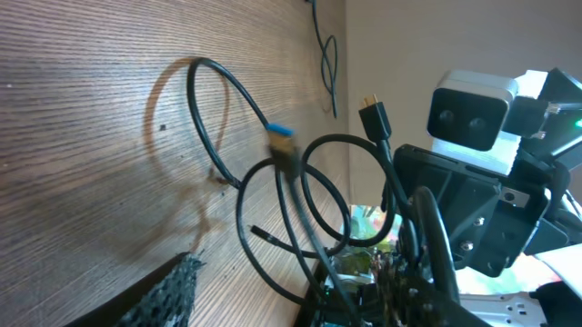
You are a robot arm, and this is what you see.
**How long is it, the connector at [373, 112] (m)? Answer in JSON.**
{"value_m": 0.025}

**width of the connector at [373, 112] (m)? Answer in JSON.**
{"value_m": 0.012}

